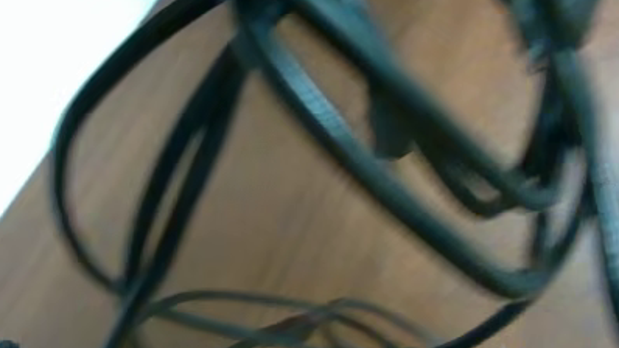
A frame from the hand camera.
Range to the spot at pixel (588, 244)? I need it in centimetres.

41

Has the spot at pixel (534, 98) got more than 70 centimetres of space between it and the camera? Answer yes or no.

No

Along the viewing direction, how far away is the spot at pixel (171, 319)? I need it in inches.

18

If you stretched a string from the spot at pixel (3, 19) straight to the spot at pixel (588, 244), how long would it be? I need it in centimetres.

66

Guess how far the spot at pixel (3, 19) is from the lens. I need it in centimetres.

59

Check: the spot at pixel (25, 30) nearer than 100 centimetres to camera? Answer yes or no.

Yes

